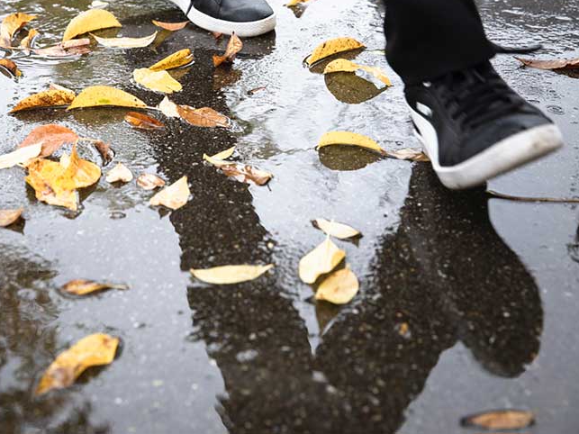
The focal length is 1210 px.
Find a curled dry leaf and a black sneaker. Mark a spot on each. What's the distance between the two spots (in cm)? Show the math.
Curled dry leaf: pixel (78, 361), depth ≈ 143.2 cm
Black sneaker: pixel (477, 126), depth ≈ 159.7 cm
Difference across the image ≈ 58.6 cm
Depth difference = 159.7 - 143.2 = 16.5 cm
Distance = sqrt(difference across the image^2 + depth difference^2) = sqrt(58.6^2 + 16.5^2) = 60.9 cm
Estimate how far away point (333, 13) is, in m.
2.311
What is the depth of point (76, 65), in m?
2.103
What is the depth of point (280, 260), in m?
1.579
